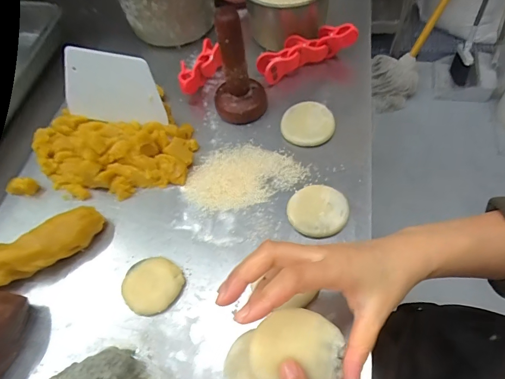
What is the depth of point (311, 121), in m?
0.455
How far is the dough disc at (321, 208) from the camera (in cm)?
40.4
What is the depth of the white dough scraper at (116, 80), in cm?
43.6
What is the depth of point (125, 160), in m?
0.423
